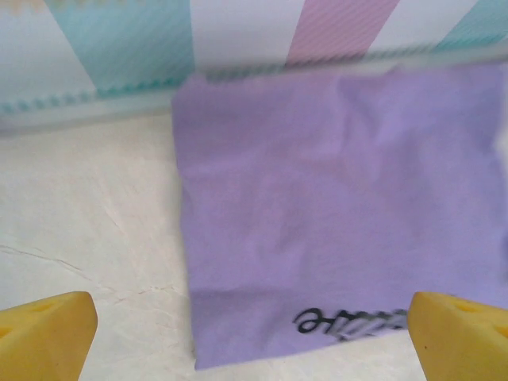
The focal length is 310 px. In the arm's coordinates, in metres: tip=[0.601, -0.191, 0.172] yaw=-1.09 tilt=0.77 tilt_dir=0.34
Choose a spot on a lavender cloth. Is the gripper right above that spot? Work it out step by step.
Lavender cloth: pixel (343, 194)
Where the gripper would land: (224, 298)
Offset right in the image ≈ 0.098 m
Offset up in the image ≈ 0.081 m
Image right, in the arm's axes = (cos(yaw), sin(yaw)) = (cos(-1.09), sin(-1.09)) = (0.462, -0.887)
Image up, in the arm's axes = (-sin(yaw), cos(yaw)) = (0.887, 0.462)
Move = offset right × image right + offset up × image up = 0.098 × (0.462, -0.887) + 0.081 × (0.887, 0.462) = (0.117, -0.050) m
New position = tip + move = (0.601, -0.191) + (0.117, -0.050) = (0.718, -0.241) m
Distance to move = √(0.117² + (-0.050)²) = 0.127 m
Lined up (within 0.02 m)? 0.127 ≥ 0.02, so no
